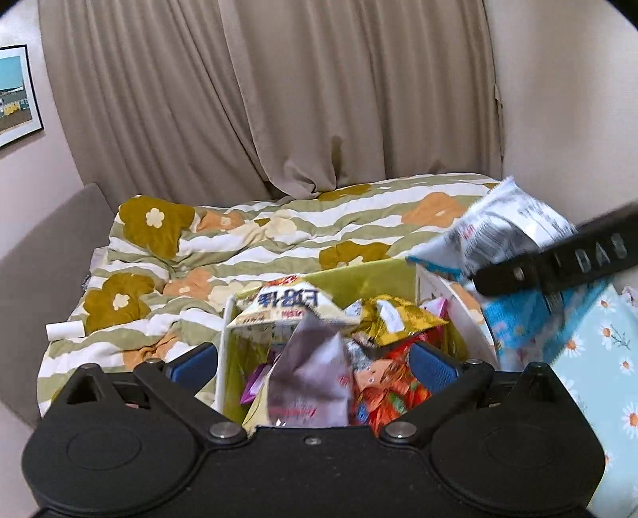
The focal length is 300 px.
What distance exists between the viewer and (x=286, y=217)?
108.3 cm

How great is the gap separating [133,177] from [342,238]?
3.537 feet

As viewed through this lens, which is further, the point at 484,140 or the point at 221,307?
the point at 484,140

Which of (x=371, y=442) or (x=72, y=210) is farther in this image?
(x=72, y=210)

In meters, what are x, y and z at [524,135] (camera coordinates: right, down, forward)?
(0.969, -0.650, 0.997)

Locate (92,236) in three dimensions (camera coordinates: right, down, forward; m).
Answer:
(-1.004, -0.185, 1.064)

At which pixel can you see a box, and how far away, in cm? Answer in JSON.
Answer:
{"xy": [359, 275], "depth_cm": 36.3}

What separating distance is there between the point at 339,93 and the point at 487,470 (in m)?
1.300

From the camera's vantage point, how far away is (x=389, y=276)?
1.196 ft

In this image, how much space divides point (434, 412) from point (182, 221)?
1.116 meters

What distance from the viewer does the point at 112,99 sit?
0.936 m

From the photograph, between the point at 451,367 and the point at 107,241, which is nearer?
the point at 451,367

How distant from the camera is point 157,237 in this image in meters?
0.975

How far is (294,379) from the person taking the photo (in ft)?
0.503

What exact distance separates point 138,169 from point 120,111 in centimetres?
31.5

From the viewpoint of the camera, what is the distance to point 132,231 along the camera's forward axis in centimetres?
95.4

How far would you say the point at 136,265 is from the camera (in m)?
0.944

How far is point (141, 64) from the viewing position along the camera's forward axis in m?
0.890
